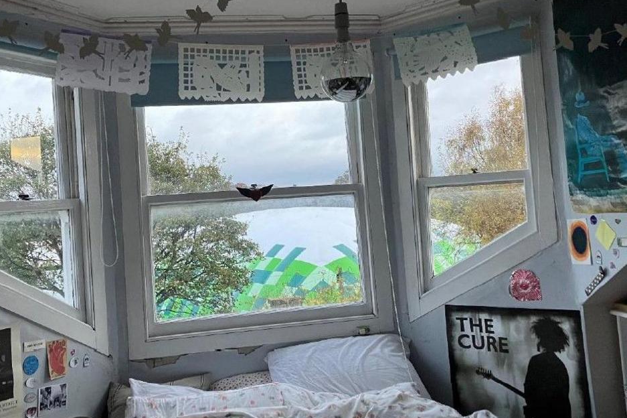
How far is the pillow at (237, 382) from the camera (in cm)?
277.5
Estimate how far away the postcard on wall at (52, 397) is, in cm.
244.5
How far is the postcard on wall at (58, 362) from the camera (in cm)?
246.7
